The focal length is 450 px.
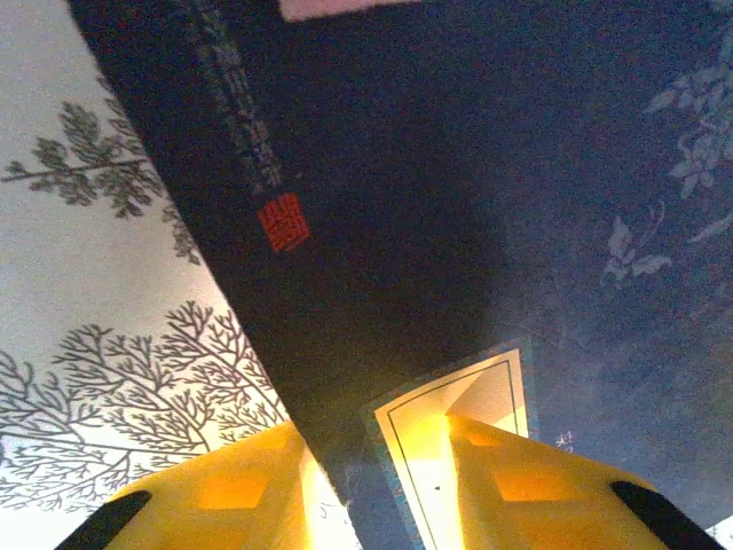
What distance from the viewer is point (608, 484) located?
64 mm

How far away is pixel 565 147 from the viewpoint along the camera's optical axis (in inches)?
2.85

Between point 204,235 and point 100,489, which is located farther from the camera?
point 100,489

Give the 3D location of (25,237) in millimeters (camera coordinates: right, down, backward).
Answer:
(-48, -5, -62)

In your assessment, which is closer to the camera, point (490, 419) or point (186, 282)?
point (186, 282)

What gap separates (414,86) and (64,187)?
50 mm

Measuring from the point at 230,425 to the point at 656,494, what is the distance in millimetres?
72

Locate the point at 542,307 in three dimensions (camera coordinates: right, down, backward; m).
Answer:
(0.033, 0.006, -0.086)

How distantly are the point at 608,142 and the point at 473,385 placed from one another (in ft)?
0.165

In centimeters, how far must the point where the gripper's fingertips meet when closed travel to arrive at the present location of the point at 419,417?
1.2

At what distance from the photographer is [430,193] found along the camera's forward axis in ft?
0.228

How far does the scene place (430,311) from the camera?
0.256ft

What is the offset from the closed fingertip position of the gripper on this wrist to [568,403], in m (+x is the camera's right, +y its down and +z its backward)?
(0.043, -0.006, -0.006)

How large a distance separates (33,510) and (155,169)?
0.240 feet

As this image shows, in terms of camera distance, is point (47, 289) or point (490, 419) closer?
point (47, 289)

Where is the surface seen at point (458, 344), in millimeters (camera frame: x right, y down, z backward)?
(16, 13, -83)

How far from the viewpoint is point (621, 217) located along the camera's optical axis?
3.26 inches

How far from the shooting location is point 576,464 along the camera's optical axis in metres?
0.069

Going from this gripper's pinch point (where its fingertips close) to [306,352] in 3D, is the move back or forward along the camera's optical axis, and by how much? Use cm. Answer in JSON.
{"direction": "back", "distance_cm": 1.9}

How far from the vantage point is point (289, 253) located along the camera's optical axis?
0.067m

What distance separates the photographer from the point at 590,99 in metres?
0.070

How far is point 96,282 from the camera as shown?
0.067 meters

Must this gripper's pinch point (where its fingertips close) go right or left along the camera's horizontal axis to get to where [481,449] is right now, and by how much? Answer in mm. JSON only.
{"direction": "right", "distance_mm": 17}

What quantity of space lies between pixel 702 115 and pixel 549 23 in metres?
0.036

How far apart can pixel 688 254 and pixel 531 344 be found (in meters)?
0.040
